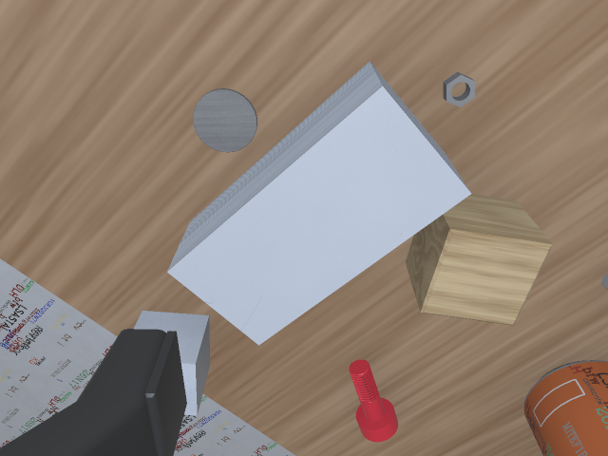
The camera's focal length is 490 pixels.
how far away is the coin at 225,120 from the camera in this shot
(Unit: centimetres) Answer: 17.7
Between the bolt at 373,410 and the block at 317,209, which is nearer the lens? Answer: block
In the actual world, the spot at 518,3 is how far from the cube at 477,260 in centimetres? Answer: 8.4
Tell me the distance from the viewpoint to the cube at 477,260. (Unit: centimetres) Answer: 16.5
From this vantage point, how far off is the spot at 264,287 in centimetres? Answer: 17.1
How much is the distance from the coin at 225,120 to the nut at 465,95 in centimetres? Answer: 8.4
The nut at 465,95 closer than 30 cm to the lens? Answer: Yes
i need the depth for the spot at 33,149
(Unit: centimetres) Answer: 18.5
